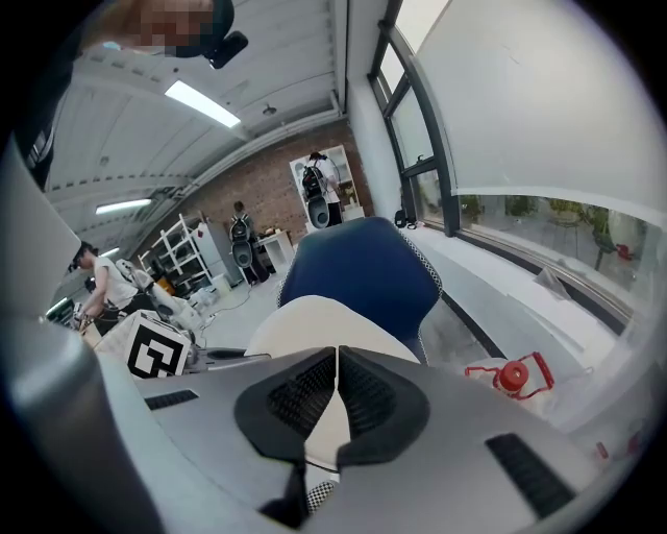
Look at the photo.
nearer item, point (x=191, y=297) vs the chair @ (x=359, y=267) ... the chair @ (x=359, y=267)
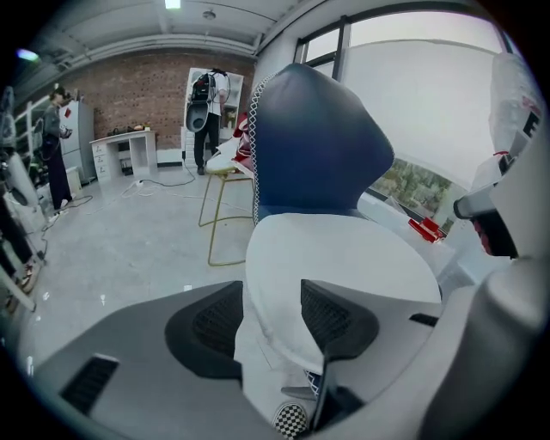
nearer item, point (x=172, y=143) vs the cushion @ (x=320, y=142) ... the cushion @ (x=320, y=142)
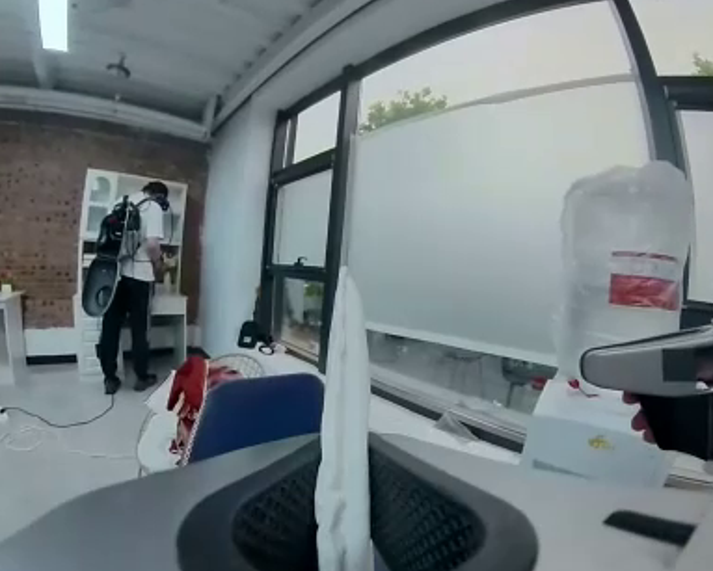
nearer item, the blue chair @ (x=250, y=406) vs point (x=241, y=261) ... the blue chair @ (x=250, y=406)
